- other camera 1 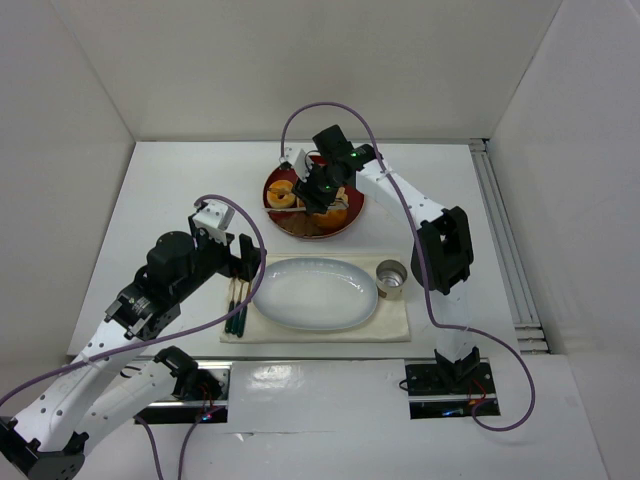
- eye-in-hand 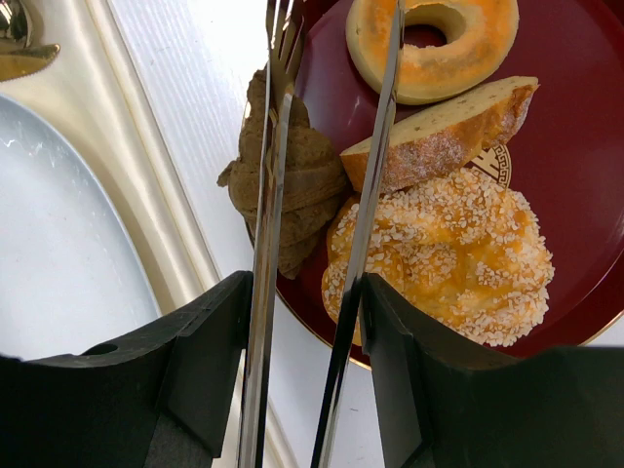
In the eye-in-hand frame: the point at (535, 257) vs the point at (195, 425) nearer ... the point at (195, 425)
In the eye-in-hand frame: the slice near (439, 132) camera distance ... 17.5cm
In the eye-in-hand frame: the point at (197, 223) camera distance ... 27.0cm
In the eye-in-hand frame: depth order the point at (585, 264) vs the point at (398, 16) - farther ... the point at (585, 264)
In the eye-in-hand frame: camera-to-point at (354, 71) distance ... 24.6cm
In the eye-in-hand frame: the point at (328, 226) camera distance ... 23.7cm
